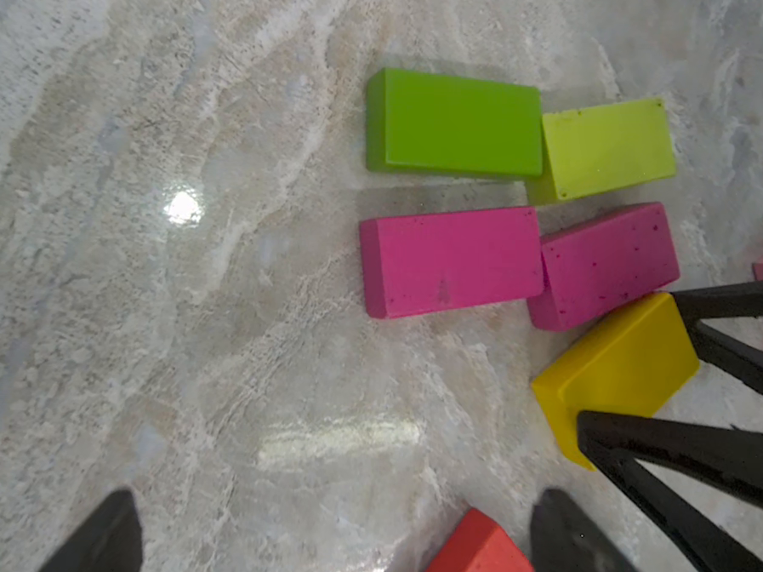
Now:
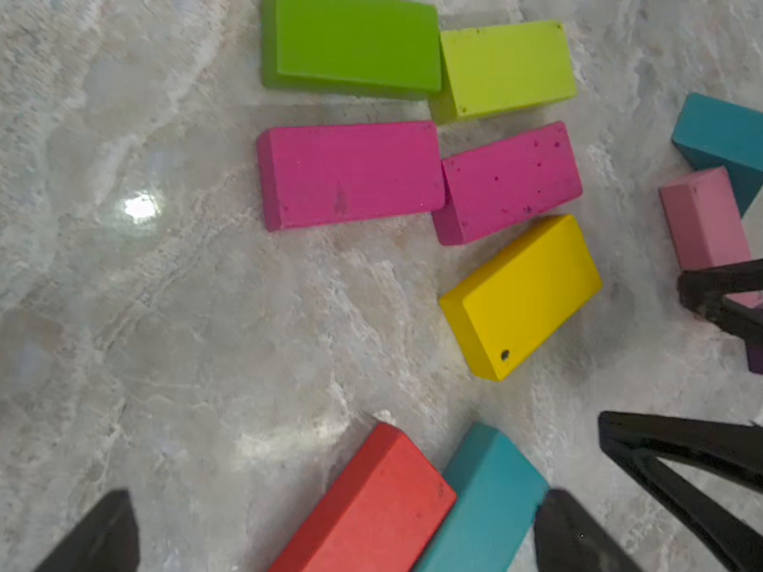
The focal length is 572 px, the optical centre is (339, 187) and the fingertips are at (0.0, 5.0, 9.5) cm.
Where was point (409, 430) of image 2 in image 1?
[498, 516]
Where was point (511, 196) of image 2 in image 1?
[609, 282]
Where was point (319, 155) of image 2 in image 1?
[422, 242]
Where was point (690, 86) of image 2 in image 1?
out of view
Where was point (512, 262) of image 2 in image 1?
[608, 346]
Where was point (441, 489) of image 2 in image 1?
out of view
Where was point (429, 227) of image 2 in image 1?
[522, 309]
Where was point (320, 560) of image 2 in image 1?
out of view
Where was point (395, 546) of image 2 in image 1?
out of view
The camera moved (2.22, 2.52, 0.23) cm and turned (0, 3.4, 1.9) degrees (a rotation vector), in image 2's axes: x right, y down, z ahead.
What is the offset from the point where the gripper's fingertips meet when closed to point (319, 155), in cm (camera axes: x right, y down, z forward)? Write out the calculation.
Same point in image 1: (422, 242)
Lens distortion: small
Corrected for the turn = (422, 242) rotated by (0, -3.4, -1.9) degrees = (389, 239)
Shift in y = 239 - 155 = 84 px
Pixels from centre = 239 - 187 = 52 px
Depth = (focal length × move down - pixels from centre × move ahead) / shift = (572 × 2.52 - 52 × 0.23) / 84 = (1441.44 - 11.96) / 84 = 1429.48 / 84 = 17.0 cm
Right of the camera = (x - centre x) × depth / focal length = (319 - 339) × 17.0 / 572 = -0.6 cm
Down from the camera = (y - centre y) × depth / focal length = (155 - 187) × 17.0 / 572 = -1.0 cm
From the fingertips = (right, down, depth) - fingertips = (-0.6, -1.0, 17.0) - (0.0, 5.0, 9.5) = (-0.6, -6.0, 7.5) cm
Would closing now pinch that exact spot? no
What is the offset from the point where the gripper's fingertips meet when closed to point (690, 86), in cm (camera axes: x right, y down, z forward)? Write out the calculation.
Same point in image 1: out of view, so can't triangulate
Depth by eye ≈ 27.7 cm
Right of the camera ≈ 17.0 cm
Down from the camera ≈ -4.6 cm
From the fingertips = (right, down, depth) - fingertips = (17.0, -4.6, 27.7) - (0.0, 5.0, 9.5) = (17.0, -9.6, 18.2) cm
Would closing now pinch that exact spot? no
